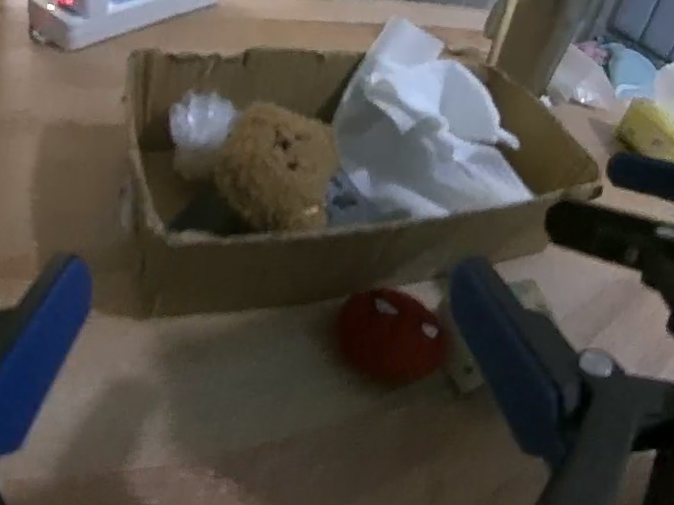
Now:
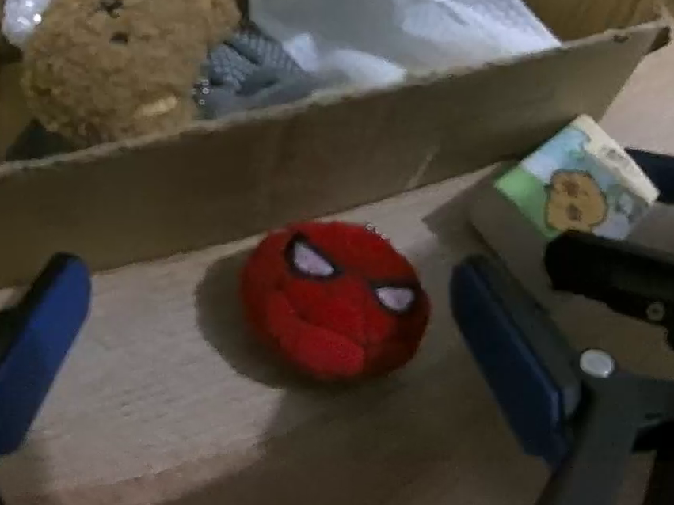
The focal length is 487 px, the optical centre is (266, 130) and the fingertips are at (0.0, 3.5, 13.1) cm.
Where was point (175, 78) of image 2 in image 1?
[318, 195]
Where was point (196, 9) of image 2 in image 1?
[325, 152]
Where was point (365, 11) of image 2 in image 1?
[411, 162]
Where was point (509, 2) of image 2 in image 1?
[500, 163]
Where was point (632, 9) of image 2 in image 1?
[580, 172]
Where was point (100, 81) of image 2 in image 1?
[284, 192]
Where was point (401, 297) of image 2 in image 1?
[432, 331]
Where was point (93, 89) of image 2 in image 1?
[280, 196]
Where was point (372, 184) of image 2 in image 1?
[415, 269]
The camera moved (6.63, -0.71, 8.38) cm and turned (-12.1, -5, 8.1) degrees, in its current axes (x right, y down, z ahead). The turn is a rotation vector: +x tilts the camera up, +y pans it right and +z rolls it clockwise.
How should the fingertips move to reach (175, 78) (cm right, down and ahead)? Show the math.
Match in image 1: (318, 195)
Lens distortion: small
Corrected for the turn = (318, 195) rotated by (12.1, 5, -8.1) degrees = (363, 81)
Disparity in x = 363 - 175 = 188 px
Pixels from centre = 363 - 266 = 97 px
Depth = (focal length * move right - pixels from centre * move ahead) / disparity = (487 * 6.63 - 97 * 8.38) / 188 = (3228.81 - 812.86) / 188 = 2415.95 / 188 = 12.9 cm
Right of the camera = (x - centre x) * depth / focal length = (175 - 266) * 12.9 / 487 = -2.4 cm
Down from the camera = (y - centre y) * depth / focal length = (78 - 130) * 12.9 / 487 = -1.4 cm
Offset = (right, down, depth) - fingertips = (-2.4, -1.4, 12.9) - (0.0, 3.5, 13.1) = (-2.4, -4.9, -0.2) cm
Is that point where the fingertips would close? no
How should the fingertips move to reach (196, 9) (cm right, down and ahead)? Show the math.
Match in image 1: (325, 152)
Lens distortion: small
Corrected for the turn = (325, 152) rotated by (12.1, 5, -8.1) degrees = (365, 36)
Disparity in x = 365 - 196 = 169 px
Pixels from centre = 365 - 266 = 99 px
Depth = (focal length * move right - pixels from centre * move ahead) / disparity = (487 * 6.63 - 99 * 8.38) / 169 = (3228.81 - 829.62) / 169 = 2399.19 / 169 = 14.2 cm
Right of the camera = (x - centre x) * depth / focal length = (196 - 266) * 14.2 / 487 = -2.0 cm
Down from the camera = (y - centre y) * depth / focal length = (9 - 130) * 14.2 / 487 = -3.5 cm
Offset = (right, down, depth) - fingertips = (-2.0, -3.5, 14.2) - (0.0, 3.5, 13.1) = (-2.0, -7.0, 1.1) cm
Is that point where the fingertips would close? no
